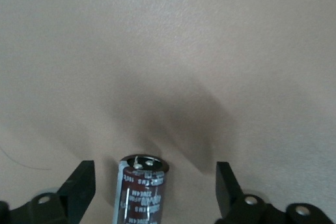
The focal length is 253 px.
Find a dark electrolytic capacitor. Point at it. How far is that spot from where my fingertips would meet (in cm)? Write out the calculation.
Where the fingertips would meet: pixel (154, 179), depth ≈ 16.4 cm
Dark electrolytic capacitor: pixel (142, 198), depth ≈ 14.3 cm
Forward = object depth − fingertip depth = 14.3 − 16.4 = -2.1 cm
Right of the fingertips ≈ -0.5 cm
Down from the fingertips ≈ 0.3 cm
Straight-line distance = √(forward² + right² + down²) = √((-2.1)² + (-0.5)² + 0.3²) = 2.2 cm
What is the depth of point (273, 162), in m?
0.158
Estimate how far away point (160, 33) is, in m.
0.160
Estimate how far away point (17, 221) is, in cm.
10.2
